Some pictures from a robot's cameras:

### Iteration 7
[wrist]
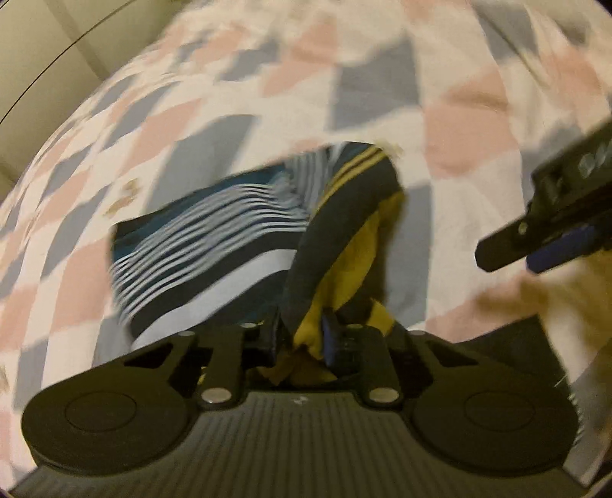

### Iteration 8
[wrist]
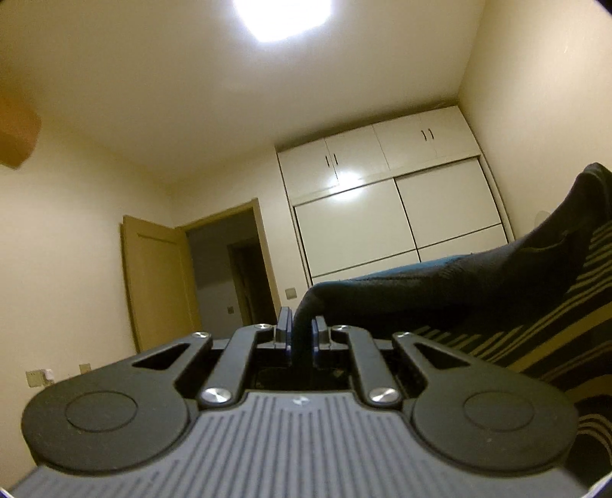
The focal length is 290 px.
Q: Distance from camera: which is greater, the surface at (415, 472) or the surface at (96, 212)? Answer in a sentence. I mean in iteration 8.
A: The surface at (96, 212) is more distant.
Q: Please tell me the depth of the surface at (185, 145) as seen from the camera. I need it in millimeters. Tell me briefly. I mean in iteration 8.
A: Roughly 2165 mm.
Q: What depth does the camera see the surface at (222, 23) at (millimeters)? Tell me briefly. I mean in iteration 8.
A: Estimated at 1182 mm.
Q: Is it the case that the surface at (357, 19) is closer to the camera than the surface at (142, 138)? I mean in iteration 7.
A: Yes.
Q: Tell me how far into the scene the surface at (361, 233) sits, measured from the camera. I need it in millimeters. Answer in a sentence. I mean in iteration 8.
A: The surface at (361, 233) sits about 2165 mm away.
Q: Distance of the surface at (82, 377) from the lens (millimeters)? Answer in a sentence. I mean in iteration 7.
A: I'd estimate 54 mm.
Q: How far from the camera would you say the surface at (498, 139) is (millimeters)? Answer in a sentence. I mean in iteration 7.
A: The surface at (498, 139) sits about 242 mm away.
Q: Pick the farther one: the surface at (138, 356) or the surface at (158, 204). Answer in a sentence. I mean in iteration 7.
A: The surface at (158, 204) is deeper.
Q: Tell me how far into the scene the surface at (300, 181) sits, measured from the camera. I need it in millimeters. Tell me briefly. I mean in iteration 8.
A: Close to 2335 mm.
